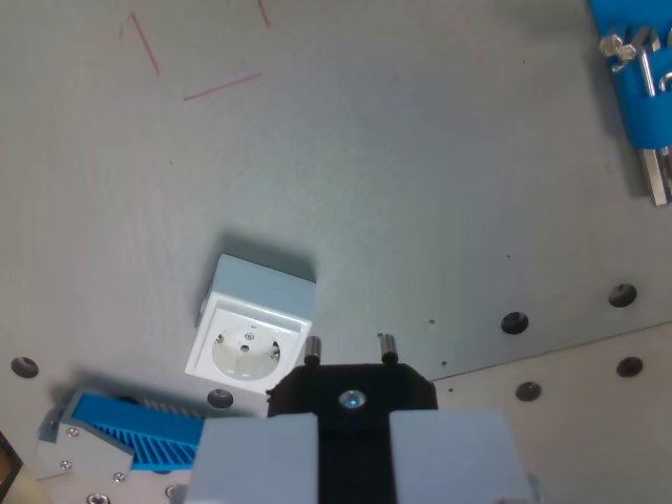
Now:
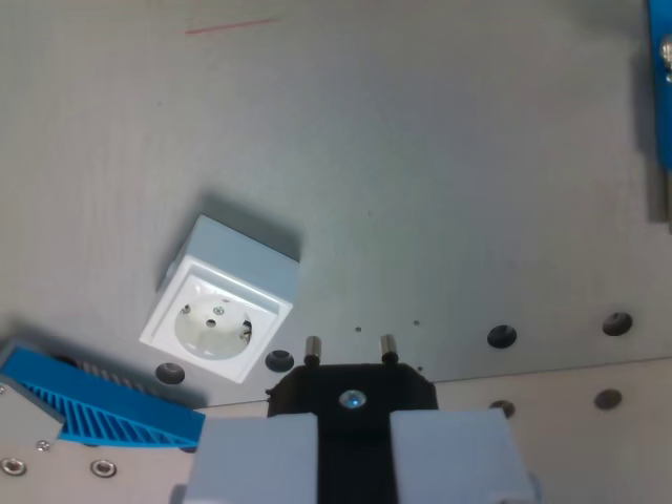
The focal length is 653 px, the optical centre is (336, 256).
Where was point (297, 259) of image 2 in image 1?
[314, 281]
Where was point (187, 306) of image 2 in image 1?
[220, 336]
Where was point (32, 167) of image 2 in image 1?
[72, 235]
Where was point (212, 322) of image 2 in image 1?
[246, 348]
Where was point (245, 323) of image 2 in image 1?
[273, 344]
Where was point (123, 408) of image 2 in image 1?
[182, 435]
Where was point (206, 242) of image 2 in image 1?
[228, 277]
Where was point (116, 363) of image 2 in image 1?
[171, 395]
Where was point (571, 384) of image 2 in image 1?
[590, 358]
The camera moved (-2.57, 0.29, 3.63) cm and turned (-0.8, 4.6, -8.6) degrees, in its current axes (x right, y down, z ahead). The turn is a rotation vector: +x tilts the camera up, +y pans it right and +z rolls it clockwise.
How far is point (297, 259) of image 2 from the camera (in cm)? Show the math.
In image 1: (314, 281)
Lens distortion: small
Corrected for the turn = (314, 281) rotated by (0.8, -4.6, 8.6) degrees = (259, 264)
Disparity in x = 259 − 297 = -38 px
Pixels from centre = 259 − 336 = -77 px
Depth = (focal length × move right − pixels from centre × move ahead) ÷ disparity = (653 × (-2.57) − (-77) × 3.63) ÷ (-38) = (-1678.21 − (-279.51)) ÷ (-38) = -1398.7 ÷ (-38) = 36.8 cm
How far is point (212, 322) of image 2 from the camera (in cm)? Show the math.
In image 1: (246, 348)
Lens distortion: small
Corrected for the turn = (246, 348) rotated by (0.8, -4.6, 8.6) degrees = (180, 321)
Disparity in x = 180 − 212 = -32 px
Pixels from centre = 180 − 336 = -156 px
Depth = (focal length × move right − pixels from centre × move ahead) ÷ disparity = (653 × (-2.57) − (-156) × 3.63) ÷ (-32) = (-1678.21 − (-566.28)) ÷ (-32) = -1111.93 ÷ (-32) = 34.7 cm
